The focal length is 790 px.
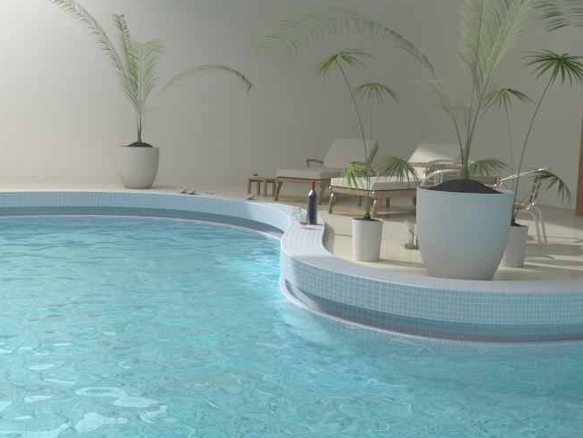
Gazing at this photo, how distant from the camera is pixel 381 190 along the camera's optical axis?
923 centimetres

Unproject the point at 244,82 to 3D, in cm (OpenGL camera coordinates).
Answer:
(-81, 236, -1355)

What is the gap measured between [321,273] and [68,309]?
1.78 m

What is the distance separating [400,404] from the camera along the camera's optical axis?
12.7ft

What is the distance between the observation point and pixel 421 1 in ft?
47.8

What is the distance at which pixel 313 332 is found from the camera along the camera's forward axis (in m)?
5.09

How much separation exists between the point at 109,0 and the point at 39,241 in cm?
576

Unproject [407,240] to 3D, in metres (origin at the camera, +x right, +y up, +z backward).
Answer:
(1.10, -0.20, -7.61)

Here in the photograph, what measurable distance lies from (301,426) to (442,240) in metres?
2.32

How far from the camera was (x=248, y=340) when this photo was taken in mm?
4834

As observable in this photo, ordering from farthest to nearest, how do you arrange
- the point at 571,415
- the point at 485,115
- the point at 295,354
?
the point at 485,115, the point at 295,354, the point at 571,415

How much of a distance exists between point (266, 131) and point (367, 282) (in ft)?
29.0

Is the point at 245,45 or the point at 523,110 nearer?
the point at 523,110

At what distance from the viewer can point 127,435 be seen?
3298mm

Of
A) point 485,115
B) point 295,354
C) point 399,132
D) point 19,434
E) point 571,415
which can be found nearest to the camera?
point 19,434

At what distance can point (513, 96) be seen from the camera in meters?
12.2

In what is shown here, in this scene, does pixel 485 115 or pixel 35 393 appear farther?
pixel 485 115

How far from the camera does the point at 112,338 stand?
4720mm

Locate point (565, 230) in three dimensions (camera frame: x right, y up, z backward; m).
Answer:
(2.98, -0.12, -8.85)

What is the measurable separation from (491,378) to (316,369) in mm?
933

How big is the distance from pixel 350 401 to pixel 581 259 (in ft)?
12.2

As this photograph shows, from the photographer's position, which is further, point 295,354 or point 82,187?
point 82,187

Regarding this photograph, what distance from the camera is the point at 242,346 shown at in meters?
4.70
